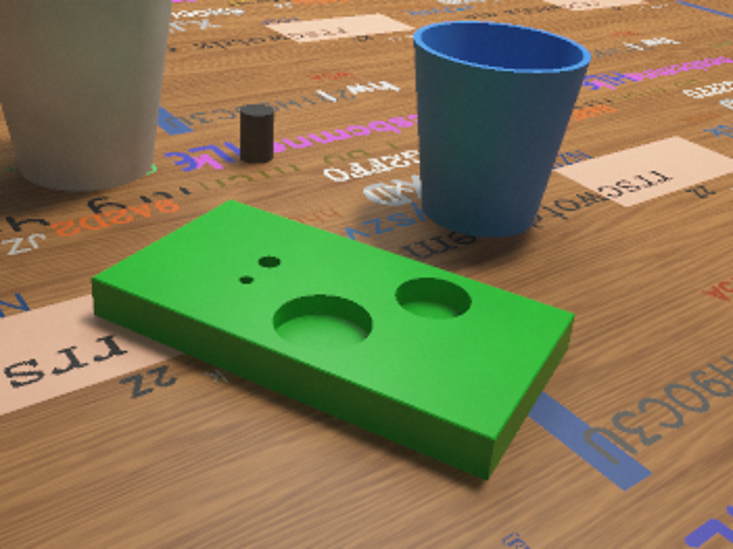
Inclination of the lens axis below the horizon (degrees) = 31
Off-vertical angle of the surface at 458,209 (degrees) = 8
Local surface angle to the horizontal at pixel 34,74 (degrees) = 82
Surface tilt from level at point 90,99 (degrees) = 82
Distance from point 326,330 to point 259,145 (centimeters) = 16
